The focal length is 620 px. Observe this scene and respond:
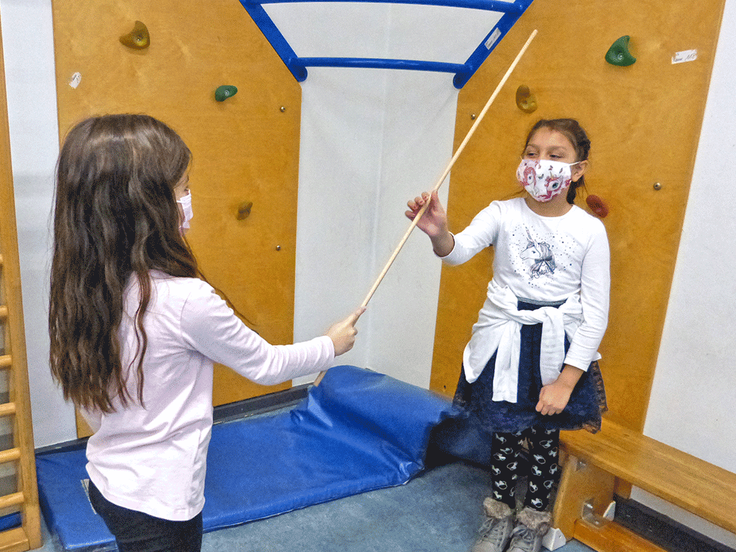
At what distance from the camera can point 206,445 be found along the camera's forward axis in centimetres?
111

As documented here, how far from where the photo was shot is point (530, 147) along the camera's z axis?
5.37ft

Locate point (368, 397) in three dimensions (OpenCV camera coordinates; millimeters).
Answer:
(0, 477, 2410)

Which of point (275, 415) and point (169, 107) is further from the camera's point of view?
point (275, 415)

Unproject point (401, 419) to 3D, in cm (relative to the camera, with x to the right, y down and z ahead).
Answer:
(12, 53, 225)

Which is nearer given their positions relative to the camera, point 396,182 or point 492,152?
point 492,152

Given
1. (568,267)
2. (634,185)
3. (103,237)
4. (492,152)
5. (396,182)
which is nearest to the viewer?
(103,237)

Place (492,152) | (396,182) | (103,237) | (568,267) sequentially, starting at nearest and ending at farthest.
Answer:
(103,237) → (568,267) → (492,152) → (396,182)

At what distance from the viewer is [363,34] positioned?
2582 mm

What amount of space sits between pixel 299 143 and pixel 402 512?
1460 millimetres

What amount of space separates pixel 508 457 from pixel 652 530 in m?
0.57

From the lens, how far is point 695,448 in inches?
73.7

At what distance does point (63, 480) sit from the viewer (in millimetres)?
1983

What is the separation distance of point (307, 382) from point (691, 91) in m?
1.90

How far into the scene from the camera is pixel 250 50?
2.28 m

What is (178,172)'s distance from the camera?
100 cm

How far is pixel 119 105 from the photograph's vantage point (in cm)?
204

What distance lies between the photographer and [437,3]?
180 cm

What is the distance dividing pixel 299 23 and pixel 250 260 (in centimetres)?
95

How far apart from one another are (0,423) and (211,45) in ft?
4.59

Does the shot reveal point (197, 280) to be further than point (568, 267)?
No

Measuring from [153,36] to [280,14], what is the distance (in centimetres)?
53

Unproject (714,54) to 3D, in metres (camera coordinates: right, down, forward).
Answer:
(0.96, -0.61, 1.71)
